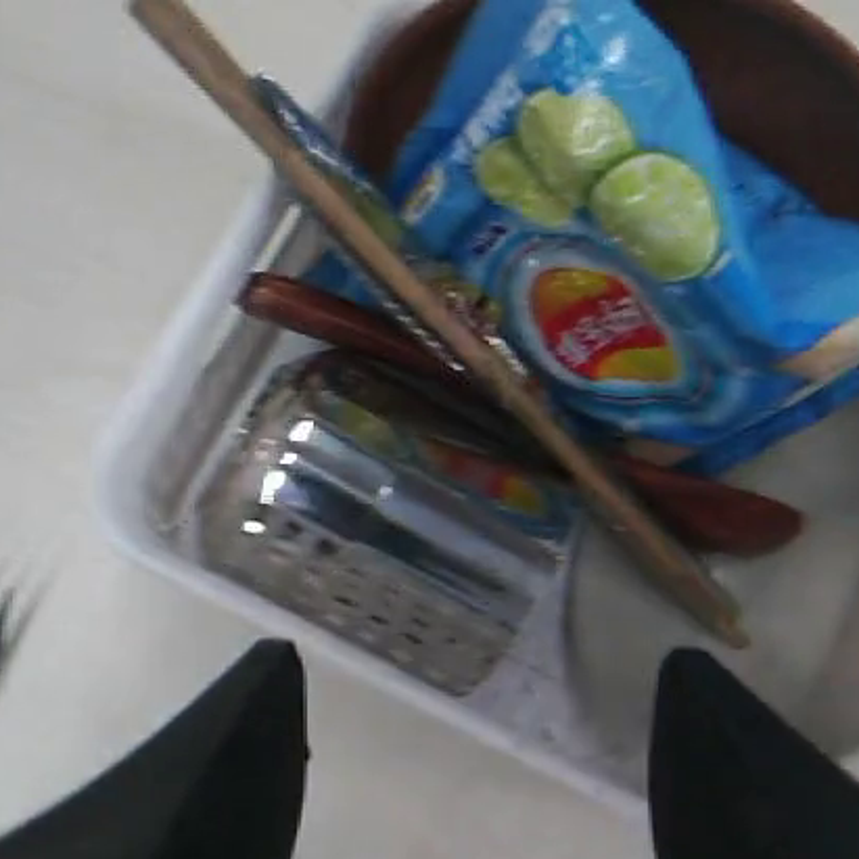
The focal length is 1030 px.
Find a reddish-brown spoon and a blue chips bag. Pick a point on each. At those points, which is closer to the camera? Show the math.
Reddish-brown spoon: at (709, 511), depth ≈ 28.0 cm
Blue chips bag: at (644, 251), depth ≈ 20.1 cm
Comparison: 20.1 < 28.0
Closer to the camera: blue chips bag
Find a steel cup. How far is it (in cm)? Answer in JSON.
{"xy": [383, 523], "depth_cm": 24.4}
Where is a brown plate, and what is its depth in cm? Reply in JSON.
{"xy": [791, 105], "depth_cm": 21.7}
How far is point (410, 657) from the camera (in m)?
0.254
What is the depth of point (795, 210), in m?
0.218
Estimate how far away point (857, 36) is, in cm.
38.4
